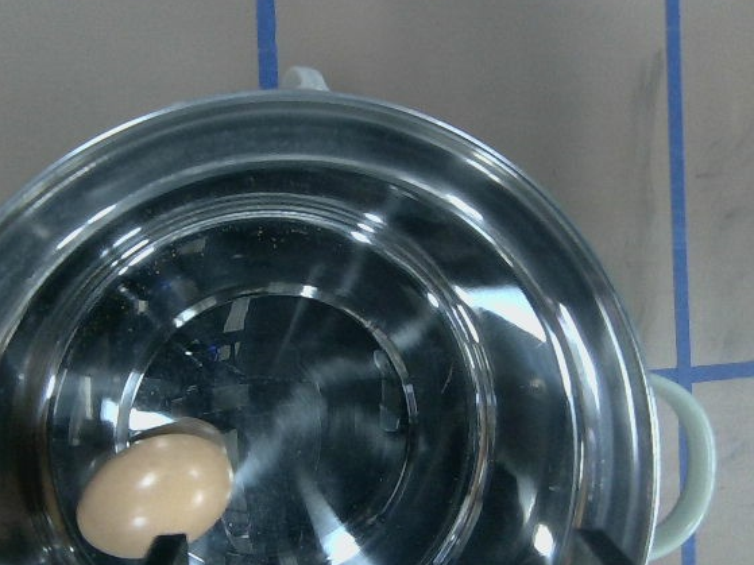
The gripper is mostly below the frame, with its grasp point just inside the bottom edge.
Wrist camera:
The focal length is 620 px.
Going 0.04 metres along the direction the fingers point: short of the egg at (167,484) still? Yes.
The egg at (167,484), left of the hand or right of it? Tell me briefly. Left, as far as I can tell.
